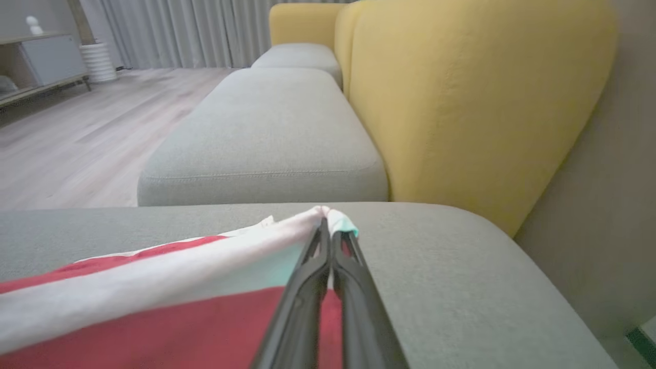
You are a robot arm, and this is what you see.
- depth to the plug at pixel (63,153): Plug not visible
- point (507,319) distance from lens: 248mm
- depth reading for the wooden floor at pixel (77,133): 1526mm
